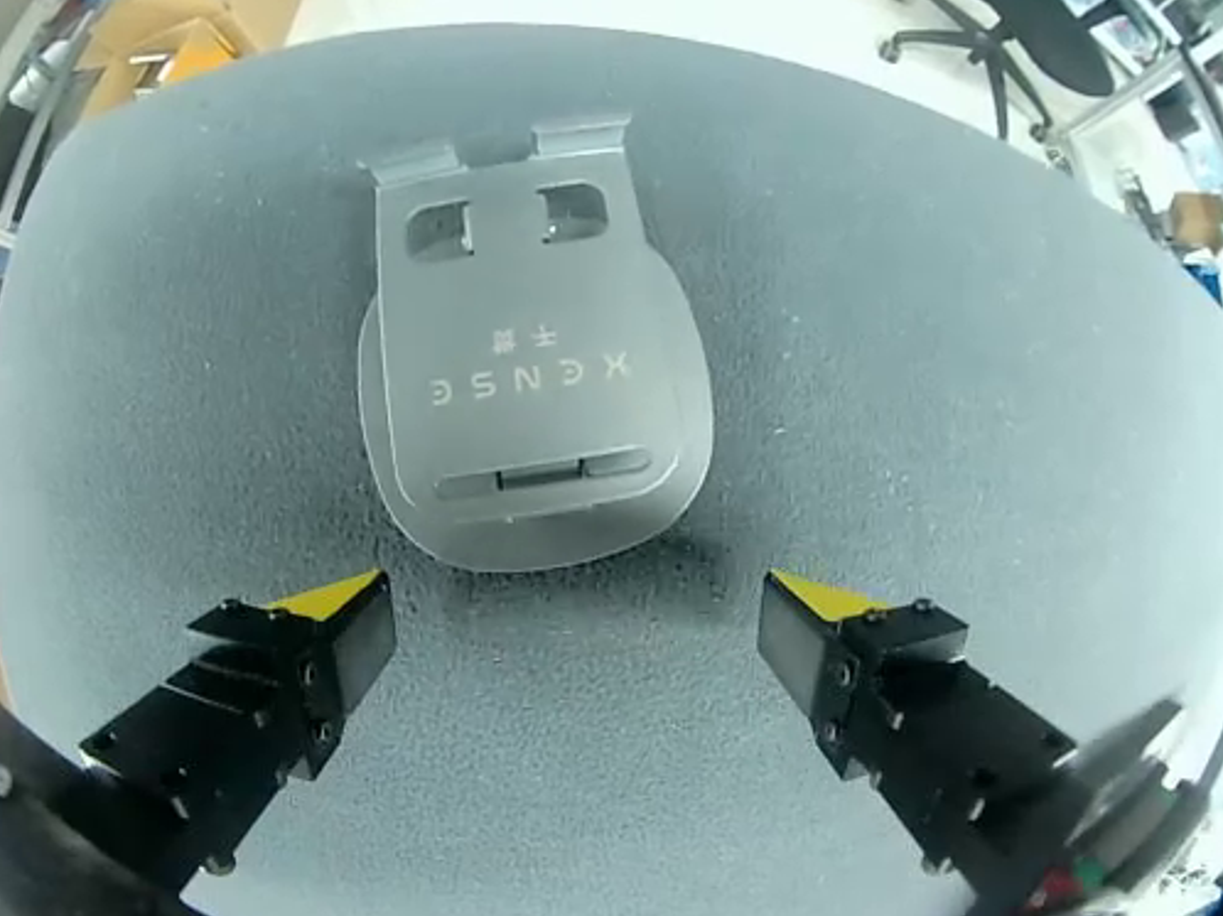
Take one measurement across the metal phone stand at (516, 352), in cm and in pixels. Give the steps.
Actual size ≈ 8.6 cm
Edge pixels: (360, 385), (692, 317)
Apparent size = sqrt((692 - 360)^2 + (385 - 317)^2) = 339 px
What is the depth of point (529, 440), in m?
0.10
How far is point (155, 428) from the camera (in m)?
0.12
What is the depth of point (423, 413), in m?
0.10
